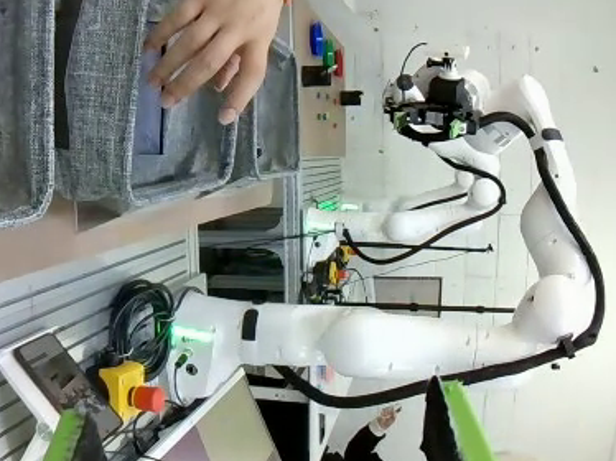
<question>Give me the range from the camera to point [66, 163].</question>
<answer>465 millimetres</answer>
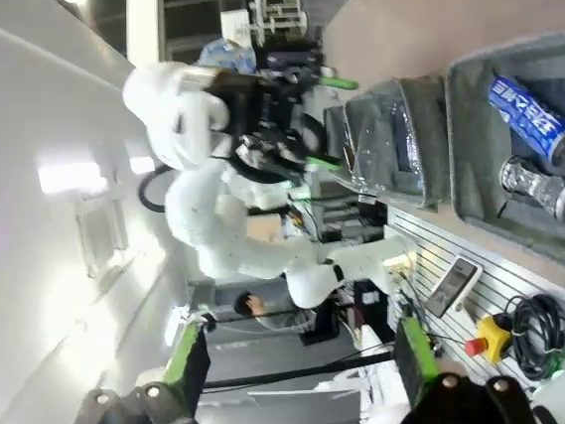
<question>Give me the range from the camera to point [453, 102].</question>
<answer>432 millimetres</answer>
